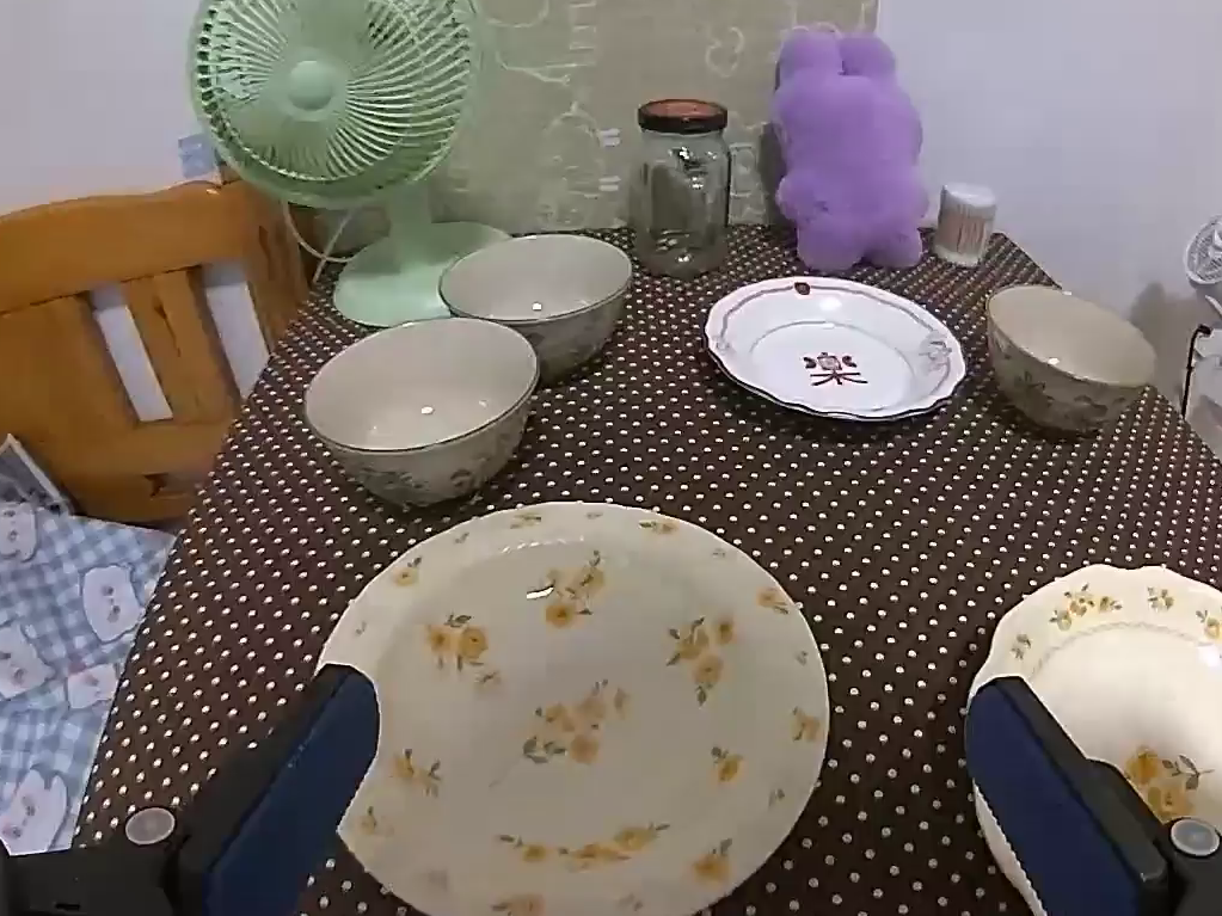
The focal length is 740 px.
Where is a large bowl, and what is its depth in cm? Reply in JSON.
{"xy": [424, 404], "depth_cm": 40.1}
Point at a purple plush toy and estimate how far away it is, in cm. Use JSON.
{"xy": [849, 194], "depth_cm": 57.8}
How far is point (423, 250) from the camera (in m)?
0.574
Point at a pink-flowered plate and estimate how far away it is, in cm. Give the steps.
Pixel: (823, 345)
Opposite edges: (706, 326), (964, 369)
Apparent size = √((964 - 706)² + (369 - 326)²) = 262 px
Physical size ≈ 17.2 cm
Distance from the camera = focal length × physical size / apparent size = 740 × 17.2 / 262 = 48.6 cm
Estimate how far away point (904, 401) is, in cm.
45.5
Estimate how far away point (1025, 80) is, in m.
0.624
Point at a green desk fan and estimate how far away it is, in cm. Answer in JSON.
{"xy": [338, 37], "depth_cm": 36.0}
